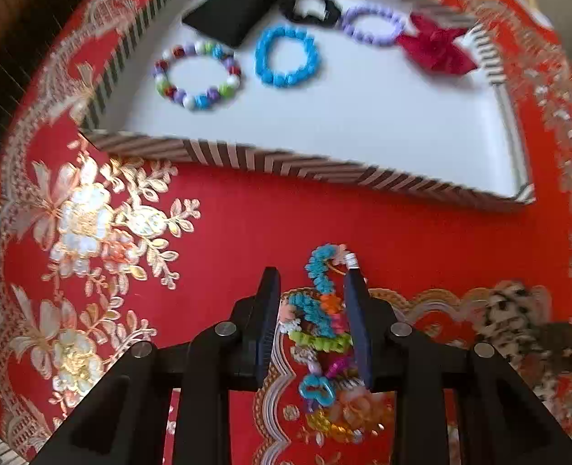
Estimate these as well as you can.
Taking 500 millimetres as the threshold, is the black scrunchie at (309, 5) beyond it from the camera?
no
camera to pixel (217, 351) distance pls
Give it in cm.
7.3
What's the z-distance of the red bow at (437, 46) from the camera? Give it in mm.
189
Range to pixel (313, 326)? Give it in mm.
156
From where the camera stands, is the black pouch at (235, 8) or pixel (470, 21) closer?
black pouch at (235, 8)
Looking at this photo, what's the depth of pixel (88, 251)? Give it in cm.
15.7
